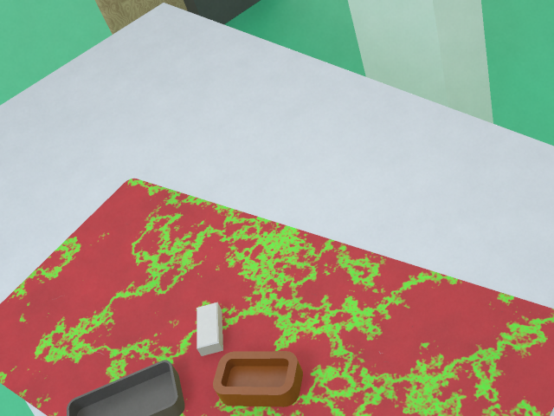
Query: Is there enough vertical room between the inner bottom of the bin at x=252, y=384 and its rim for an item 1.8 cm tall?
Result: no
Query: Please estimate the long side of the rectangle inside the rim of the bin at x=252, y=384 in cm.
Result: 6.4 cm
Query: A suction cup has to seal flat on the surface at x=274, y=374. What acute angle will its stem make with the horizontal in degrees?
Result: 90°
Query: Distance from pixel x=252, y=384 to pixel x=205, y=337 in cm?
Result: 7.7 cm
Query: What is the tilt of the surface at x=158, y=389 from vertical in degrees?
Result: 90°
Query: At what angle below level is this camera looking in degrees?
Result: 41°
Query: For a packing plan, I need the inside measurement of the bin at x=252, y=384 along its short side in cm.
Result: 3.0 cm
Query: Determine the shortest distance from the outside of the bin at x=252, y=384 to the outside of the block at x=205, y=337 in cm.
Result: 2.3 cm
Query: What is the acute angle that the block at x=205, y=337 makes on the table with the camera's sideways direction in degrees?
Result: 85°
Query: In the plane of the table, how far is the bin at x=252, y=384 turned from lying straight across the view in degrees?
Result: 11°
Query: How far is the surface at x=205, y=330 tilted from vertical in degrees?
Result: 90°
